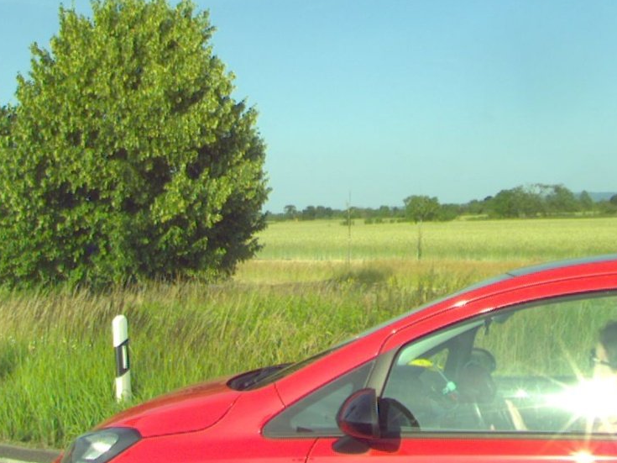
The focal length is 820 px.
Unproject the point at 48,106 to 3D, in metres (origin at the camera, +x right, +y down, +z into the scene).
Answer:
(-5.46, -2.53, 16.66)

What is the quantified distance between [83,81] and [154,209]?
307cm

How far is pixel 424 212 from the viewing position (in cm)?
4078

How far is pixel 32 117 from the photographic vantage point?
55.0 ft

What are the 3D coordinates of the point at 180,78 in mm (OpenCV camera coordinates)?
(-2840, -3207, 17815)

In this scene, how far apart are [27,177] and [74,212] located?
1233 millimetres

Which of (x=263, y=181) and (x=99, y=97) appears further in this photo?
(x=263, y=181)

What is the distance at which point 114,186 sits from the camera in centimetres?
1718

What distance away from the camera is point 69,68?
17.6 m

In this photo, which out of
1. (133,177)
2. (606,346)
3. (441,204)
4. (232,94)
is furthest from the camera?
(441,204)

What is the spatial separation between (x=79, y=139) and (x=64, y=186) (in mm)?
1049

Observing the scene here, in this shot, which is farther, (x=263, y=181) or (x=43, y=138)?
(x=263, y=181)

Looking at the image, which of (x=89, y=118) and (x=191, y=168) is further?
(x=191, y=168)

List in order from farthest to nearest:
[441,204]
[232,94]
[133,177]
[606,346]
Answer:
[441,204] → [232,94] → [133,177] → [606,346]

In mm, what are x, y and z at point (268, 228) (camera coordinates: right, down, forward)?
(-1004, -57, 19473)

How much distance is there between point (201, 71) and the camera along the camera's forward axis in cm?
1833

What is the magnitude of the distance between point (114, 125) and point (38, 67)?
2297 millimetres

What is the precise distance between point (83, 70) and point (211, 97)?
9.74 feet

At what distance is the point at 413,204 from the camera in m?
41.5

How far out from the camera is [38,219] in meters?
16.9

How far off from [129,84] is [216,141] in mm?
2256

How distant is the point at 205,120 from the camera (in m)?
17.9

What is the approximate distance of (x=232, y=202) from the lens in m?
18.5
